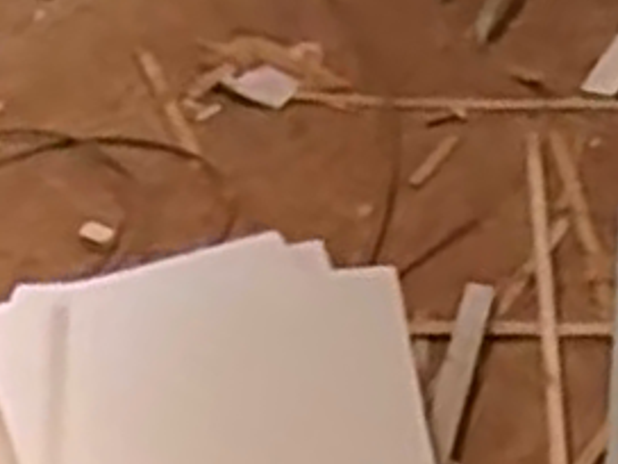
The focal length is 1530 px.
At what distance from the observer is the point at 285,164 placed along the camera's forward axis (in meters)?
2.03

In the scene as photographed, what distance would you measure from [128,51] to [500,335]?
0.77 metres

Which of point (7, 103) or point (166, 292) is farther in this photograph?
point (7, 103)

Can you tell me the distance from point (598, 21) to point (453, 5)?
216 millimetres

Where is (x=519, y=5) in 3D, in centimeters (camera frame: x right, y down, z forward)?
(30.7, -33.1, 222.7)

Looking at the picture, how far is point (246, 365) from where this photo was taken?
150.8 centimetres

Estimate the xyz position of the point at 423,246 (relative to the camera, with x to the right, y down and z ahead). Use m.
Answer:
(0.138, 0.018, 1.843)

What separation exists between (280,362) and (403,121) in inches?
25.37

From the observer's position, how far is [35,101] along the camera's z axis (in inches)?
84.42

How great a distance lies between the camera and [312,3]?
89.70 inches

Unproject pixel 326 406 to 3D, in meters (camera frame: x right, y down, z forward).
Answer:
(0.016, 0.166, 1.464)

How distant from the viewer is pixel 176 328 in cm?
158.1

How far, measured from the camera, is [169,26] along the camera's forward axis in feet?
7.35

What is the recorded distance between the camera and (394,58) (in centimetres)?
217.5

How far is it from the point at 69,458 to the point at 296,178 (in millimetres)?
598

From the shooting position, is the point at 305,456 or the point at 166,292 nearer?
the point at 305,456

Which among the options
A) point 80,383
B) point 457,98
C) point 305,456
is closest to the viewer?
point 305,456

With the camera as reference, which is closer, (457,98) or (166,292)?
(166,292)

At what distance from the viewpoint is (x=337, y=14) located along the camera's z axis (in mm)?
2261

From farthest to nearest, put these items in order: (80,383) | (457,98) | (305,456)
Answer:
(457,98), (80,383), (305,456)

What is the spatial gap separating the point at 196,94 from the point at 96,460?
76.0 cm

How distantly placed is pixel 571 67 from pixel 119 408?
2.955 feet

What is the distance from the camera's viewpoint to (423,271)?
1803 mm
